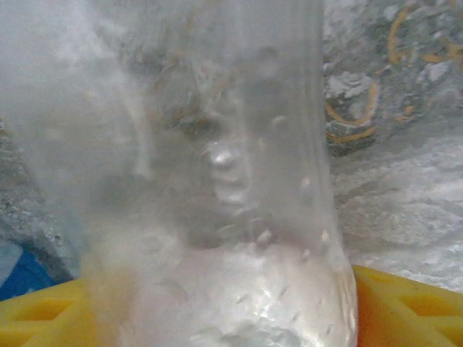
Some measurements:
The bottle @ x=193, y=186 lies ahead of the gripper tips, along the gripper axis, by 12 millimetres.
Laterally, the bottle @ x=193, y=186 lies away from the gripper tips by 14 millimetres to the left.
In the wrist view, the vertical jog that puts the tool tip in line with the bottle @ x=193, y=186 is 29 millimetres up.
